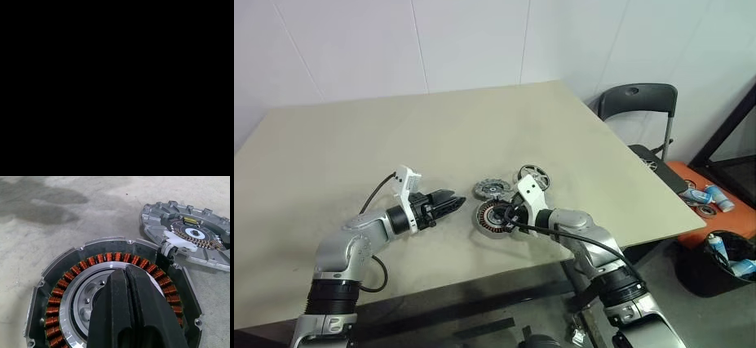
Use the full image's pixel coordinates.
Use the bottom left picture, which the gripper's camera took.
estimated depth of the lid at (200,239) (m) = 0.137
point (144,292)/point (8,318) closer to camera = point (144,292)
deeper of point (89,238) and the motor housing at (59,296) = point (89,238)
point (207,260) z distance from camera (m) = 0.111
